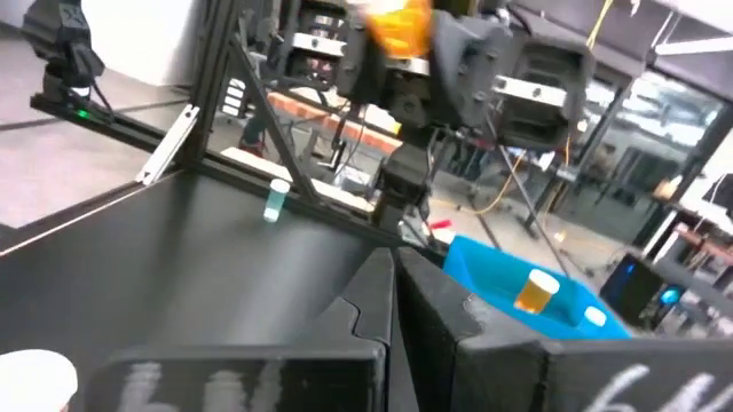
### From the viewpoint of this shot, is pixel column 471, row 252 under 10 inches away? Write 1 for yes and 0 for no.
0

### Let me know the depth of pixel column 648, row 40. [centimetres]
426.1

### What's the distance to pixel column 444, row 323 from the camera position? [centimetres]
6.4

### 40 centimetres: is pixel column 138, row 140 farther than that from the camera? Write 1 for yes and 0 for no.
1

